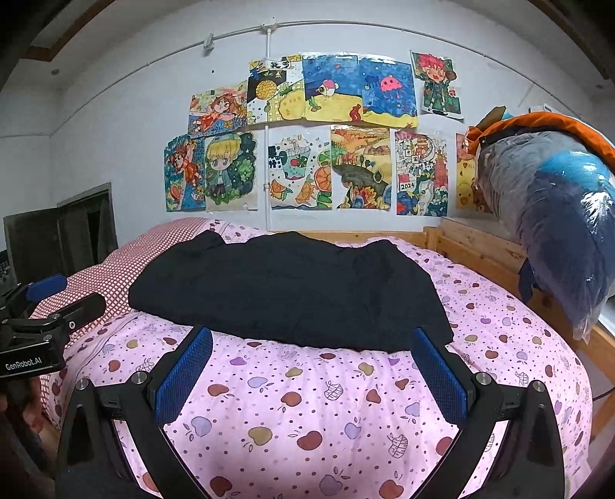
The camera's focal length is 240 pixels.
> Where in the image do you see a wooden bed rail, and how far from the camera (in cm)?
(472, 249), 65.6 centimeters
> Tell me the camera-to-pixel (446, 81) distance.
74.0 centimeters.
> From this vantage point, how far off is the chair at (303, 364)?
There isn't a chair in this view.
